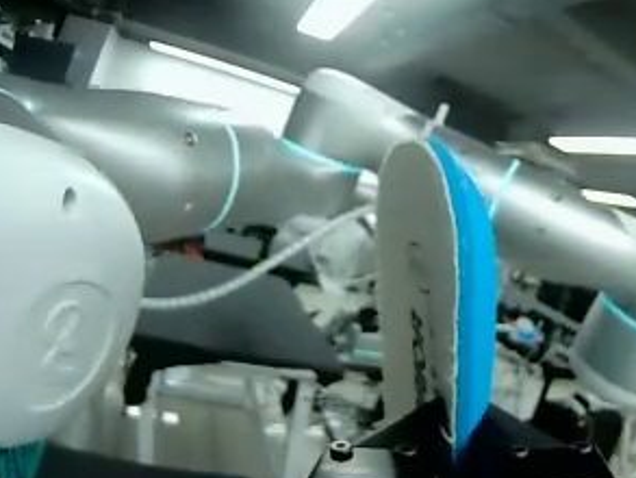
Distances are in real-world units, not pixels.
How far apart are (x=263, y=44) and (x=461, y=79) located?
6.960 ft

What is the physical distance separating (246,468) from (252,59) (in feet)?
13.086

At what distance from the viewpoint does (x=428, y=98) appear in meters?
4.806

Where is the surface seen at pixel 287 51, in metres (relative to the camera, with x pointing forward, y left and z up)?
(4.628, 0.417, 1.965)

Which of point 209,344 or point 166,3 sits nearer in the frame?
point 209,344

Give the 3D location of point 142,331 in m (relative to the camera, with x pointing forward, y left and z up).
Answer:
(1.278, 0.536, -0.261)

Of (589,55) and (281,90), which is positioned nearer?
(589,55)

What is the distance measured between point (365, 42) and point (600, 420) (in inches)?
150.98

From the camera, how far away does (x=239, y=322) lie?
5.444 feet

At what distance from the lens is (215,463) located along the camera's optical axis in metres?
1.728

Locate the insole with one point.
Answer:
(443, 337)

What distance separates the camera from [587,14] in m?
2.431

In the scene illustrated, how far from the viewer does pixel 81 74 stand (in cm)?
431.8

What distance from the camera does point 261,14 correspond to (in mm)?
4450

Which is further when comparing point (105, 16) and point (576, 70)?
point (105, 16)

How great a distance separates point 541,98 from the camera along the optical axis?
12.757 ft

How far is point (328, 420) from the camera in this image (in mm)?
2389

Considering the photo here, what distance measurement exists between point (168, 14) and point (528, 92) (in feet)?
12.716
